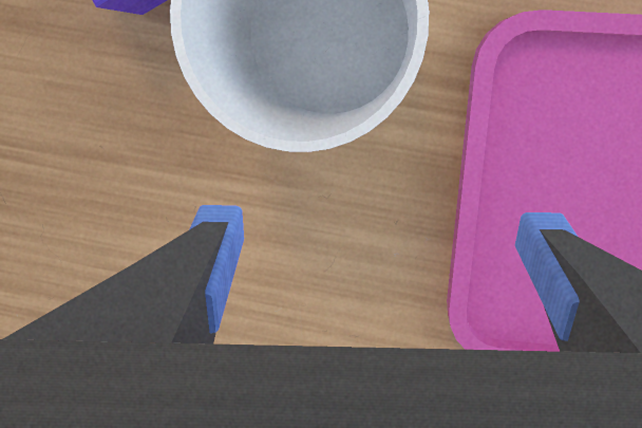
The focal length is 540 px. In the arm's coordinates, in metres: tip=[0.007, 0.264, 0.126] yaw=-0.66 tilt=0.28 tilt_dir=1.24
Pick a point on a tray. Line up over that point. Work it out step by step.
Tray: at (566, 152)
Where the gripper would land: (385, 142)
Gap right in the picture ≈ 0.075 m
Gap up in the picture ≈ -0.001 m
Picture right, in the arm's axes = (cos(yaw), sin(yaw)) = (cos(-0.66), sin(-0.66)) = (0.790, -0.613)
Picture up, in the arm's axes = (-sin(yaw), cos(yaw)) = (0.613, 0.790)
Move = gap right × picture right + gap up × picture up = 0.075 × (0.790, -0.613) + (-0.001) × (0.613, 0.790) = (0.059, -0.047) m
Target = tip + move = (0.007, 0.264) + (0.059, -0.047) = (0.066, 0.217) m
Distance to move = √(0.059² + (-0.047)²) = 0.075 m
Lined up already (within 0.02 m)? 0.075 ≥ 0.02, so no
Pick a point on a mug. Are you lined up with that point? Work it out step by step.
Mug: at (299, 28)
Where the gripper would land: (385, 142)
Gap right in the picture ≈ -0.038 m
Gap up in the picture ≈ 0.047 m
Picture right, in the arm's axes = (cos(yaw), sin(yaw)) = (cos(-0.66), sin(-0.66)) = (0.790, -0.613)
Picture up, in the arm's axes = (-sin(yaw), cos(yaw)) = (0.613, 0.790)
Move = gap right × picture right + gap up × picture up = -0.038 × (0.790, -0.613) + 0.047 × (0.613, 0.790) = (-0.001, 0.060) m
Target = tip + move = (0.007, 0.264) + (-0.001, 0.060) = (0.006, 0.324) m
Distance to move = √((-0.001)² + 0.060²) = 0.060 m
Lined up (within 0.02 m)? 0.060 ≥ 0.02, so no
